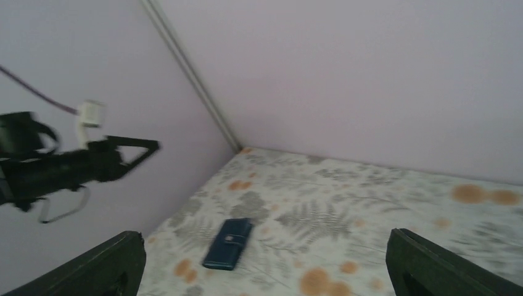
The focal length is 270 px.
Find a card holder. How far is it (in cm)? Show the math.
Pixel: (227, 246)
Edge pixels: (216, 269), (241, 218)
Size in pixels = sqrt((241 - 216)^2 + (269 - 218)^2) = 57 px
Physical size ≈ 10.7 cm
Depth = focal length * physical size / size in pixels = 270 * 10.7 / 57 = 50.7 cm
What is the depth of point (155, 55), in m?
0.70
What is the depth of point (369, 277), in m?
0.36
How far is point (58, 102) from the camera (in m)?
0.58
